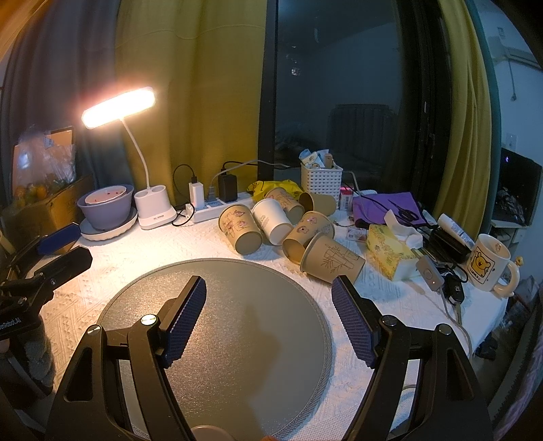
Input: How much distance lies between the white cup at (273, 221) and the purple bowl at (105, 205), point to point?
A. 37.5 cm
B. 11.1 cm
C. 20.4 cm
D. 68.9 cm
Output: A. 37.5 cm
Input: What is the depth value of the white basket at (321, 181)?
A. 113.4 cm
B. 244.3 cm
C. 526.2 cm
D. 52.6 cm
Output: D. 52.6 cm
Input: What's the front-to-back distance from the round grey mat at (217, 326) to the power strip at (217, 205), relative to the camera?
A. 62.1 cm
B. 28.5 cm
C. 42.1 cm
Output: B. 28.5 cm
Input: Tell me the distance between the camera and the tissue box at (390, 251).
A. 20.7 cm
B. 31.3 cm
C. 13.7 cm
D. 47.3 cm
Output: B. 31.3 cm
